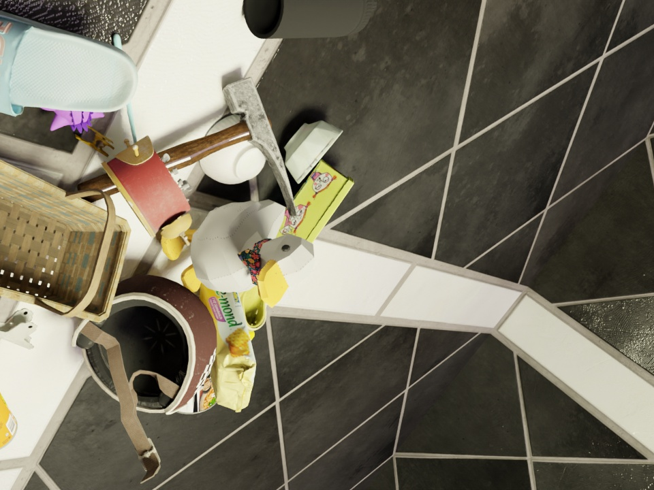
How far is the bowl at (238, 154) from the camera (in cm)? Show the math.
Opposite edges: (218, 119), (253, 178)
True size ≈ 11.0 cm
Apparent size = sqrt((253 - 218)^2 + (178 - 119)^2) = 69 px
Focal length ≈ 630 px
Depth = focal length * true size / apparent size = 630 * 11.0 / 69 = 100.4 cm
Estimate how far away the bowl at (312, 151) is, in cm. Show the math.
Opposite edges: (333, 125), (291, 176)
True size ≈ 11.4 cm
Apparent size = sqrt((333 - 291)^2 + (176 - 125)^2) = 66 px
Depth = focal length * true size / apparent size = 630 * 11.4 / 66 = 108.8 cm
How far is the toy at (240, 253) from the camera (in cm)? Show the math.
Opposite edges: (189, 253), (313, 253)
True size ≈ 19.8 cm
Apparent size = 313 - 189 = 124 px
Depth = focal length * true size / apparent size = 630 * 19.8 / 124 = 100.6 cm
